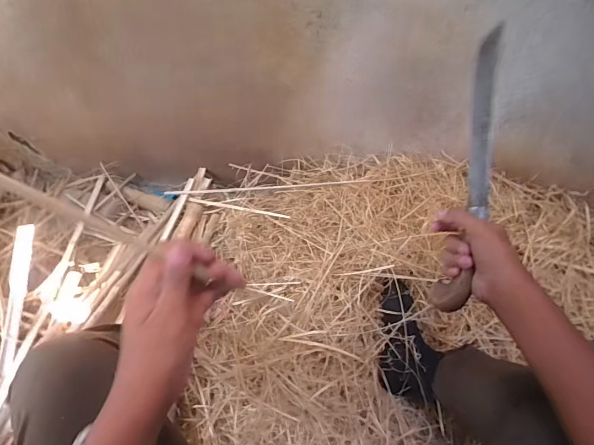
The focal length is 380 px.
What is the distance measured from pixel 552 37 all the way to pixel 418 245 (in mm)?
479

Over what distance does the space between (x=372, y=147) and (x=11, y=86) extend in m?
0.99

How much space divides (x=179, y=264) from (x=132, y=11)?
762 millimetres

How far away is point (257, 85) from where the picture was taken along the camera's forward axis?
0.94 metres

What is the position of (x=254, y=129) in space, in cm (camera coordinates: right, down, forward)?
(-11.4, -25.4, 102.9)

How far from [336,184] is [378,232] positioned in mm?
173

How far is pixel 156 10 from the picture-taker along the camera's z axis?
832 millimetres

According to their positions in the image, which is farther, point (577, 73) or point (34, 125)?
point (34, 125)

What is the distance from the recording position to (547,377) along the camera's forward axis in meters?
0.40

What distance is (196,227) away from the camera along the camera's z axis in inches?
40.86

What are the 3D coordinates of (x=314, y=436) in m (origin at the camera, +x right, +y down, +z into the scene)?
(0.033, 0.394, 0.697)

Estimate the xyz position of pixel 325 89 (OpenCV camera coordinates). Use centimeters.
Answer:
(6.8, -32.1, 91.3)

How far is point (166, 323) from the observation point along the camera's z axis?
0.31m

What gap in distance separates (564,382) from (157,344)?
398 millimetres

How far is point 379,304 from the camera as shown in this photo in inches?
33.04

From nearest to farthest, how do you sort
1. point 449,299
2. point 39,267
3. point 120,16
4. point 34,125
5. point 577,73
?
point 449,299 → point 577,73 → point 120,16 → point 39,267 → point 34,125

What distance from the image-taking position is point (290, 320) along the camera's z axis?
82.5cm

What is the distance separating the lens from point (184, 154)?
1.13 m

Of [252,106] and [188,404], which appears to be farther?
[252,106]

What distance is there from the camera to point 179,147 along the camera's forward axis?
1116 mm

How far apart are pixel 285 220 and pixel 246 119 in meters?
0.30

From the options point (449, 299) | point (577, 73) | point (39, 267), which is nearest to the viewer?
point (449, 299)

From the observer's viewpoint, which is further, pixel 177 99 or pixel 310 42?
pixel 177 99
